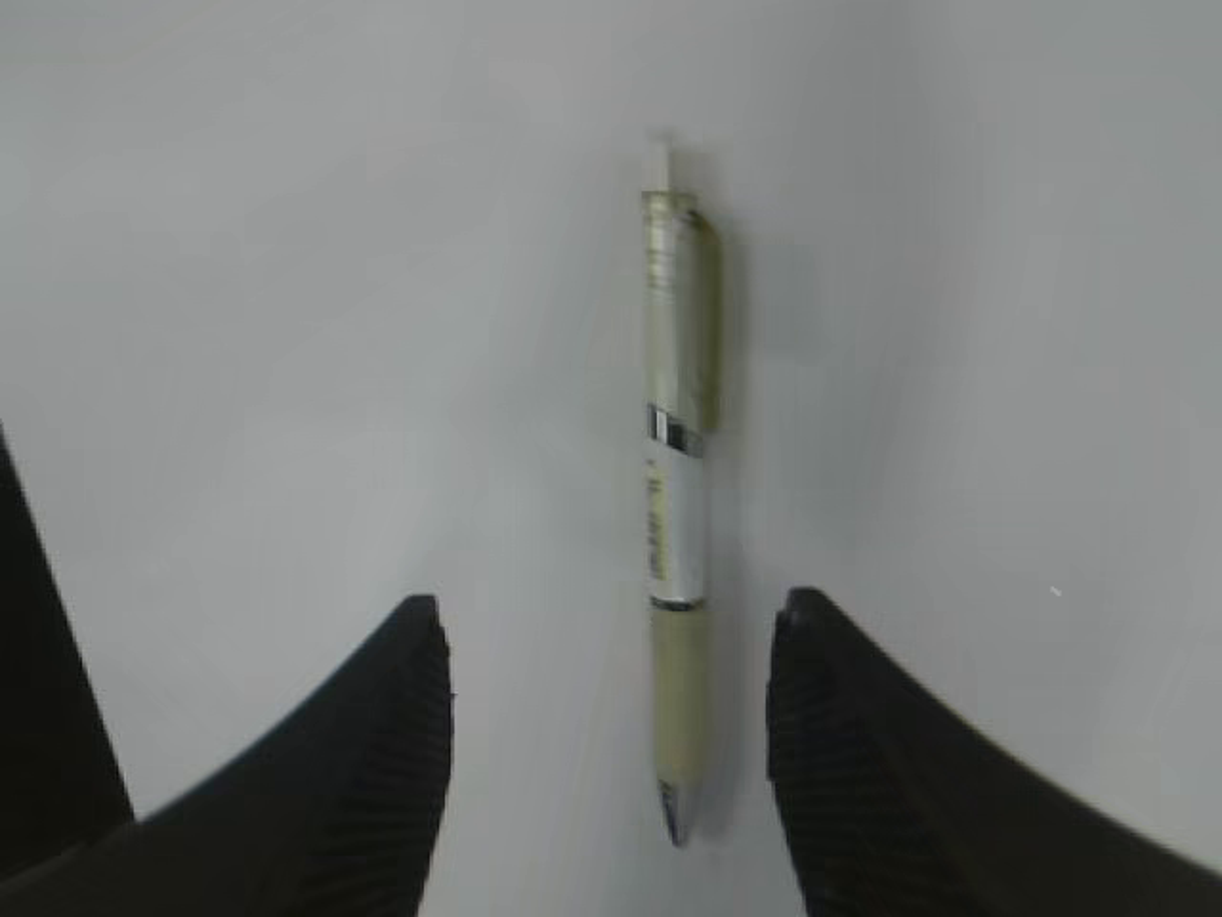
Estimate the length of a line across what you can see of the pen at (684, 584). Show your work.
Physical size ~ 13.9 cm
Opposite edges: (680, 191), (688, 835)
Apparent size = sqrt((688 - 680)**2 + (835 - 191)**2) = 644 px
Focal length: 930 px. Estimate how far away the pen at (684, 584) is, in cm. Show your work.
Depth = focal length * physical size / apparent size = 930 * 13.9 / 644 = 20.1 cm
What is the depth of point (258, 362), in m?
0.217
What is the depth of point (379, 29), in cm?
20.3
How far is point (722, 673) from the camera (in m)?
0.206
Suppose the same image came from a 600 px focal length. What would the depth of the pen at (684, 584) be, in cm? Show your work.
Depth = focal length * physical size / apparent size = 600 * 13.9 / 644 = 13.0 cm
